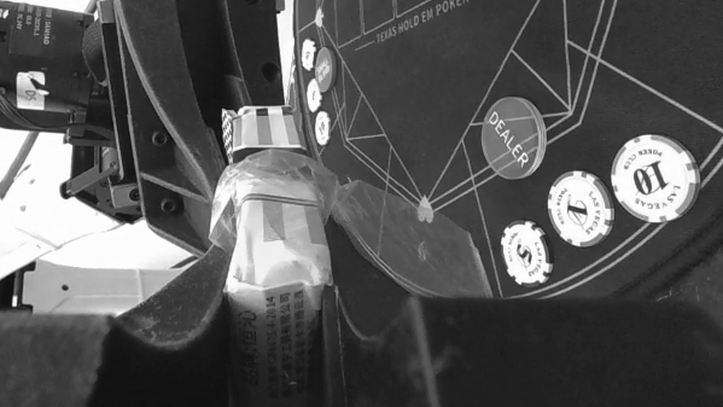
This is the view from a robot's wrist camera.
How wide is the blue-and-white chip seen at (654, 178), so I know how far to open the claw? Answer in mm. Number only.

38

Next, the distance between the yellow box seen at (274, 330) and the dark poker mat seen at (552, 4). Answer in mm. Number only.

276

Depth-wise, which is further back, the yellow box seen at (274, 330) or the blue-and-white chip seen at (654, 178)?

blue-and-white chip

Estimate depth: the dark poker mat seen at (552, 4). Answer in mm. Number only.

291

